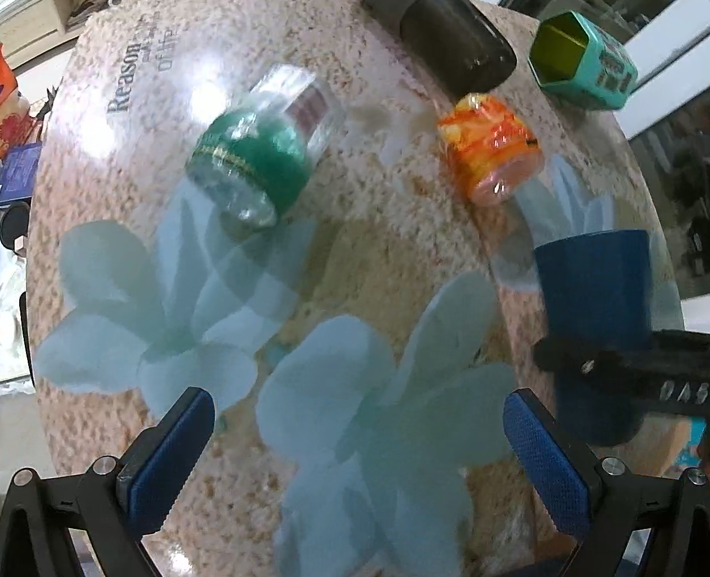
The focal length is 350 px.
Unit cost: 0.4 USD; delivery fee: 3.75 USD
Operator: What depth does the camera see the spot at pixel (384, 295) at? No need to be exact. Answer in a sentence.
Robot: The picture puts the spot at pixel (384, 295) at a depth of 0.21 meters.
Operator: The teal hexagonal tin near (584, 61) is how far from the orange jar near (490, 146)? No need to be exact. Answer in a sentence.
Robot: From the orange jar near (490, 146) to the teal hexagonal tin near (584, 61) it is 0.20 meters.
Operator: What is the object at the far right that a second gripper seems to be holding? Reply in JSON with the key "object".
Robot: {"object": "blue cup"}
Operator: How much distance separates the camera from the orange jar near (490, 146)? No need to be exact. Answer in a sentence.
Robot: The camera is separated from the orange jar near (490, 146) by 0.19 meters.
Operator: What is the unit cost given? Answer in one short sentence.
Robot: The unit cost is 0.4 USD.
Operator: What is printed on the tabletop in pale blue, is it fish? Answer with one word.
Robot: Flowers
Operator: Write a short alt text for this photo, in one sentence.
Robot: A robot gripper reaches over a speckled table with a flower pattern and several containers on it.
